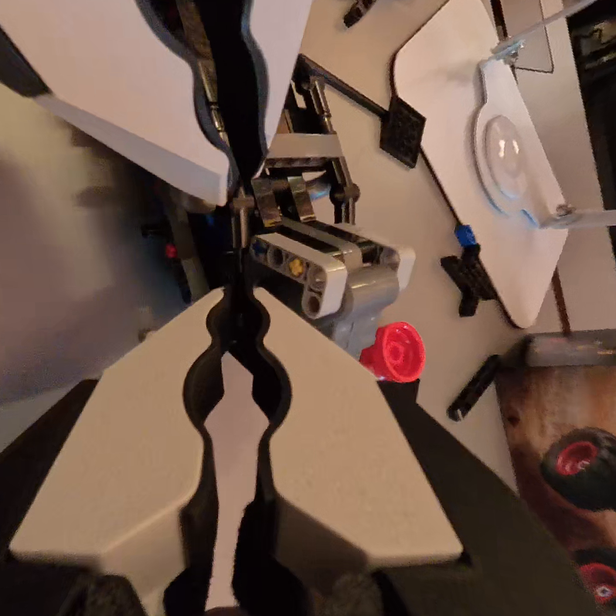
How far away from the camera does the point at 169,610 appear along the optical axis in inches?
6.38

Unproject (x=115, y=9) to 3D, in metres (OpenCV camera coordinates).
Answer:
(-0.028, -0.043, 0.067)

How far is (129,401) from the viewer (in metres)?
0.083

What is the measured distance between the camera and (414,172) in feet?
1.041

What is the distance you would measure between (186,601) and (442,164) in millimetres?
296

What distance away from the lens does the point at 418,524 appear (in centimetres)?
6.9

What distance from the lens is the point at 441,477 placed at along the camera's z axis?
0.254 feet

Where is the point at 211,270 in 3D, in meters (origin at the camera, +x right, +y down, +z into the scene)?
(-0.033, -0.012, 0.153)

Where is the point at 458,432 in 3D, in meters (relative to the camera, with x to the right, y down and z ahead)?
(0.092, 0.080, 0.314)

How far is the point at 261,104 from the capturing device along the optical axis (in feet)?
0.338

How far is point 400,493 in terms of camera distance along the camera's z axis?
0.073 metres

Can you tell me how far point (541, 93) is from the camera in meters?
0.484

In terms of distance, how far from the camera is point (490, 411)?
0.346 metres
